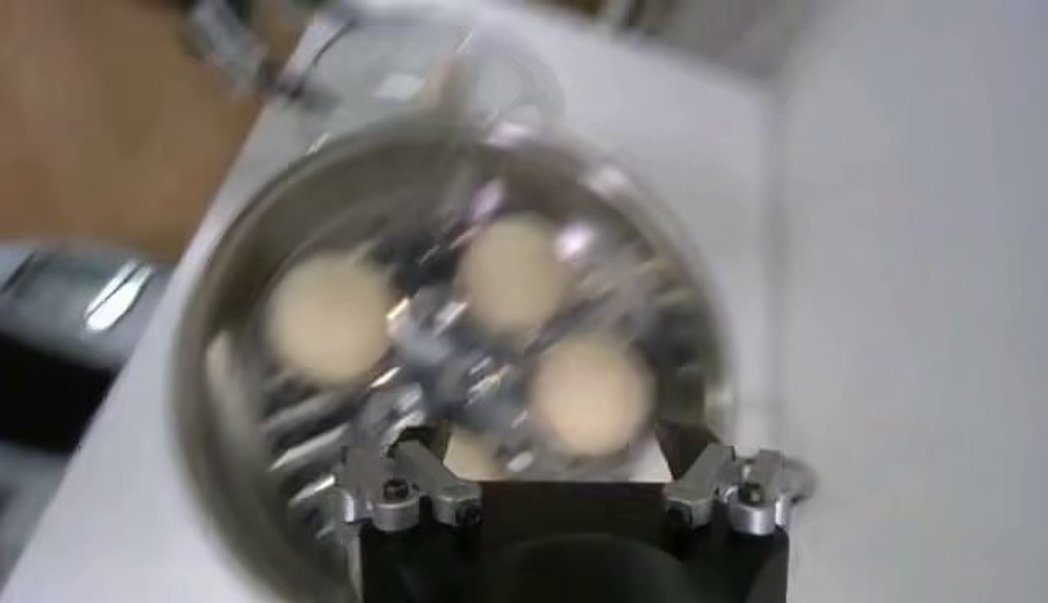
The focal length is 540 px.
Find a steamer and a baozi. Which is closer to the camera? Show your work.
Steamer: at (221, 310), depth: about 29.0 cm
Baozi: at (590, 394), depth: about 32.3 cm
Comparison: 29.0 < 32.3
Answer: steamer
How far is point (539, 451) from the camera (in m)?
0.335
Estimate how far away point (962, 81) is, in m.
0.472
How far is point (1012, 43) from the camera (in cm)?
43.5
